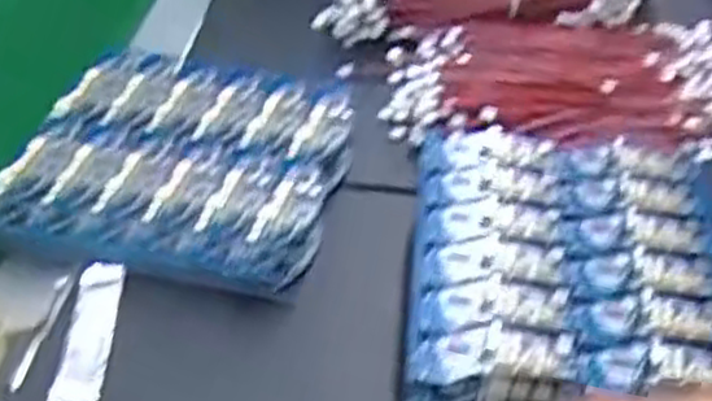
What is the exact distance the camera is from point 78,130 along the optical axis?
484mm

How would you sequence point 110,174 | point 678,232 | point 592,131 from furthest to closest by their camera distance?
1. point 592,131
2. point 110,174
3. point 678,232

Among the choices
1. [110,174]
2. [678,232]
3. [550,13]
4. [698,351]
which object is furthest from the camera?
[550,13]

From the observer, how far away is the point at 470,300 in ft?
1.252

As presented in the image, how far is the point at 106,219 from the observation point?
0.437 meters

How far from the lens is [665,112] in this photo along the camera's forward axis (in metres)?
0.547

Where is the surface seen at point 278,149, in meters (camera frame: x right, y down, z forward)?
(-0.041, -0.027, 0.480)

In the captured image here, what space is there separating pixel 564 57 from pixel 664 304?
24.5cm

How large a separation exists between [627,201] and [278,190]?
6.72 inches

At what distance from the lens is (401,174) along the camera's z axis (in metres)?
0.513

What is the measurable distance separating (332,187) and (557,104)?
5.89 inches

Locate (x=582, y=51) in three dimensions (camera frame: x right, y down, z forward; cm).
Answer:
(14.8, -9.7, 58.9)

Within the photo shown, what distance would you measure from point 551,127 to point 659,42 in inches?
5.26

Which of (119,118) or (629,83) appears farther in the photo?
(629,83)

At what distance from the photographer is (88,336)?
0.417m

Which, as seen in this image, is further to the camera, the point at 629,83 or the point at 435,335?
the point at 629,83

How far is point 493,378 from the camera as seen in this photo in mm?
360

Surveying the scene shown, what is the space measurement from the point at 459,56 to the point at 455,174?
6.61 inches

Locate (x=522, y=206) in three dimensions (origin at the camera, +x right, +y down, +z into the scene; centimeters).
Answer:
(8.0, 0.3, 43.4)

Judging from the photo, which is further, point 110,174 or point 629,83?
point 629,83

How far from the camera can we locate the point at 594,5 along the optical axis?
0.609 metres

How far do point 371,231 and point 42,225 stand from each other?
0.554ft

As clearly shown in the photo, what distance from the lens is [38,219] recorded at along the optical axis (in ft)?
1.436
